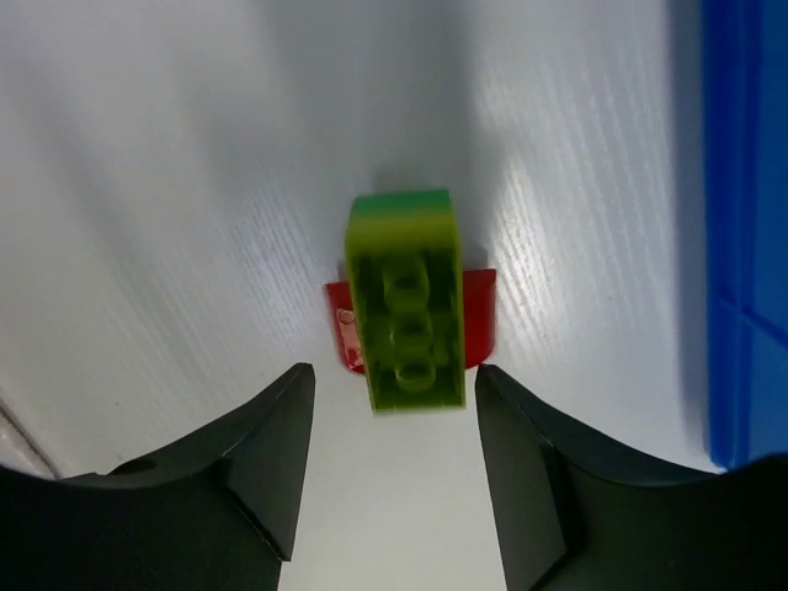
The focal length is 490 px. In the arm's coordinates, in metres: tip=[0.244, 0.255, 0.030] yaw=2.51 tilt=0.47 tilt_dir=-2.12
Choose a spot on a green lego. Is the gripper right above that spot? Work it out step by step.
Green lego: at (400, 239)
Going straight down, the gripper lands at: (395, 357)
Gap right in the image ≈ 0.001 m
Gap up in the image ≈ 0.039 m
Image right, in the arm's axes = (cos(yaw), sin(yaw)) = (cos(2.51), sin(2.51)) = (-0.807, 0.590)
Image up, in the arm's axes = (-sin(yaw), cos(yaw)) = (-0.590, -0.807)
Move = gap right × image right + gap up × image up = 0.001 × (-0.807, 0.590) + 0.039 × (-0.590, -0.807) = (-0.024, -0.031) m
Target = tip + move = (0.244, 0.255) + (-0.024, -0.031) = (0.220, 0.224) m
Distance to move = √((-0.024)² + (-0.031)²) = 0.039 m
Lined up (within 0.02 m)? 0.039 ≥ 0.02, so no
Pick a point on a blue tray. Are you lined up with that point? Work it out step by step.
Blue tray: at (745, 31)
Going straight down, the gripper lands at: (395, 357)
Gap right in the image ≈ 0.097 m
Gap up in the image ≈ 0.096 m
Image right, in the arm's axes = (cos(yaw), sin(yaw)) = (cos(2.51), sin(2.51)) = (-0.807, 0.590)
Image up, in the arm's axes = (-sin(yaw), cos(yaw)) = (-0.590, -0.807)
Move = gap right × image right + gap up × image up = 0.097 × (-0.807, 0.590) + 0.096 × (-0.590, -0.807) = (-0.135, -0.020) m
Target = tip + move = (0.244, 0.255) + (-0.135, -0.020) = (0.109, 0.235) m
Distance to move = √((-0.135)² + (-0.020)²) = 0.136 m
Lined up (within 0.02 m)? 0.136 ≥ 0.02, so no
